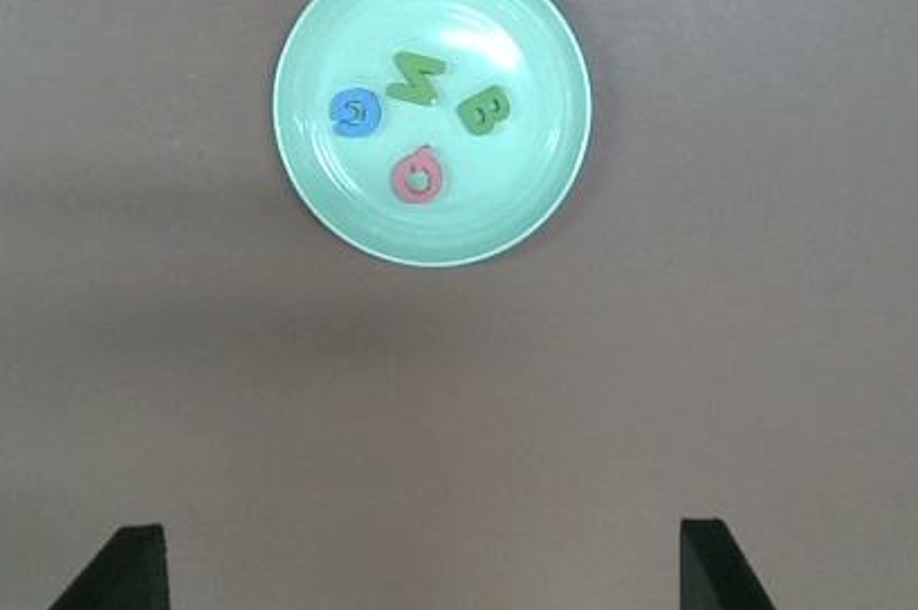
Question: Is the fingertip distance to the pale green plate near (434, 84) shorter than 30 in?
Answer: yes

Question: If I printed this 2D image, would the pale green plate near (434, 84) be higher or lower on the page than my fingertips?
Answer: higher

